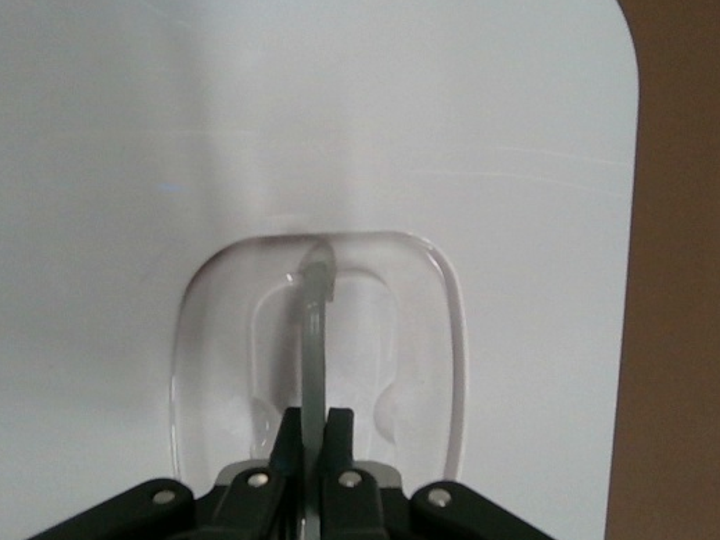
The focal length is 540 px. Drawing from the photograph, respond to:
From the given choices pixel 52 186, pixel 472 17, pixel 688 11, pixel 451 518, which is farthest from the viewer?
pixel 688 11

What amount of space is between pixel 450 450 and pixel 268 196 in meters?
0.11

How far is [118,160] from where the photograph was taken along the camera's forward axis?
160mm

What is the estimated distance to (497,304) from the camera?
19.9 centimetres

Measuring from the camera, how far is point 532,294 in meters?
0.20

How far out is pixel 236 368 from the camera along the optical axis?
0.18 meters

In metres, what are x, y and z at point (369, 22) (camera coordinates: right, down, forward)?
(0.003, -0.079, 0.170)

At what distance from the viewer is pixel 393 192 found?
182 millimetres

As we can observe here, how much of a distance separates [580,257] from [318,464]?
0.13m

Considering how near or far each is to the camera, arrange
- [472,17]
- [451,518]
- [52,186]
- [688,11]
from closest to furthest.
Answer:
[451,518] < [52,186] < [472,17] < [688,11]

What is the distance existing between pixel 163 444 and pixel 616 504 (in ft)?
1.25

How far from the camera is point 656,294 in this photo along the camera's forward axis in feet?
1.32

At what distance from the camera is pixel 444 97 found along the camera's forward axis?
18.1cm

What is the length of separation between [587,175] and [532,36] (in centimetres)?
5.6

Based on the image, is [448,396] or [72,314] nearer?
[72,314]

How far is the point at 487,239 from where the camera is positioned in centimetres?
19.4

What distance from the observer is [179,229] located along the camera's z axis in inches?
6.52

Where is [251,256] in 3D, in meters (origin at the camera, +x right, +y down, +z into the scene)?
(-0.035, -0.005, 0.174)

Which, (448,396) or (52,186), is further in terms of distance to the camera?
(448,396)

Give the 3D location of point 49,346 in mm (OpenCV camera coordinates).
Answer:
(-97, 24, 166)

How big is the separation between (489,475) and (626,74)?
6.36 inches

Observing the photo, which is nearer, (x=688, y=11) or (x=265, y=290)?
(x=265, y=290)

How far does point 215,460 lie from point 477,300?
0.11 metres
